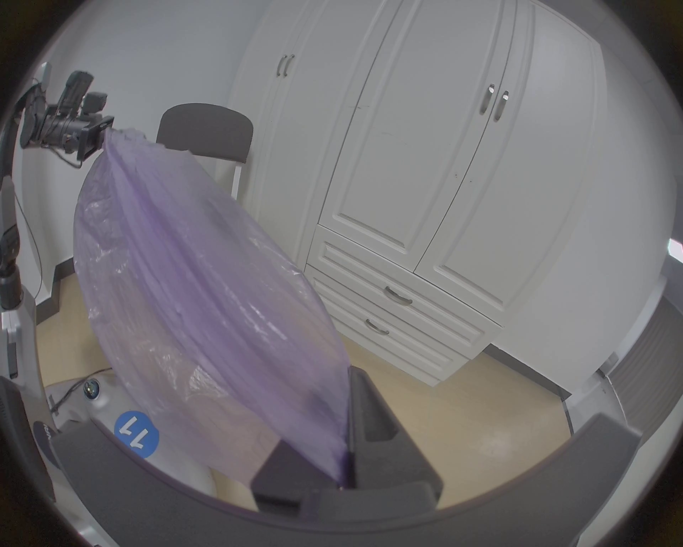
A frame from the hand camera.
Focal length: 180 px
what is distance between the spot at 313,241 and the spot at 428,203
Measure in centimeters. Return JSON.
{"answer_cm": 45.0}
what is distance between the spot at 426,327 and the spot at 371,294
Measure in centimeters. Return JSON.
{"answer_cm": 24.6}
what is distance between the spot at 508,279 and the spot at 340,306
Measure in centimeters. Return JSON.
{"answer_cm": 64.3}
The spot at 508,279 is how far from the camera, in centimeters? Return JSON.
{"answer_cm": 46.4}
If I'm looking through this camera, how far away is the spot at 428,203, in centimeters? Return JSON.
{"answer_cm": 51.1}
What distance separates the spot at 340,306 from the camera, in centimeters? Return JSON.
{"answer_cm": 79.9}
